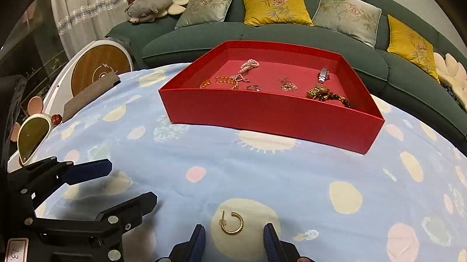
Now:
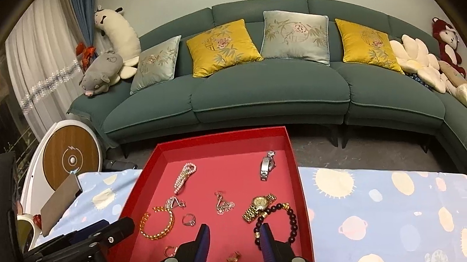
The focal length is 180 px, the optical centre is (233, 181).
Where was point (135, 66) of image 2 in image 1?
[184, 6]
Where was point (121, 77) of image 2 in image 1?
[168, 12]
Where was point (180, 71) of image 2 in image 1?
[230, 18]
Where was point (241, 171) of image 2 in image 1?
[301, 74]
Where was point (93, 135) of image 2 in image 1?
[129, 59]
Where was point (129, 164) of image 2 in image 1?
hidden
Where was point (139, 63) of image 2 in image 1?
[188, 3]
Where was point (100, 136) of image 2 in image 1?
[136, 61]
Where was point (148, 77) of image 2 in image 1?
[198, 16]
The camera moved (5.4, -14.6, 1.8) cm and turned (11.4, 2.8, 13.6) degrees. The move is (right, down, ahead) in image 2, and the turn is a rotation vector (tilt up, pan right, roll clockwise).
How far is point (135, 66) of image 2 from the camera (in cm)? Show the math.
Same point in image 1: (184, 6)
Lens distortion: too large to triangulate
Estimated depth: about 109.9 cm
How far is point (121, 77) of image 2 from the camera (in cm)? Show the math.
Same point in image 1: (168, 12)
Lens distortion: too large to triangulate
Estimated depth: about 101.9 cm
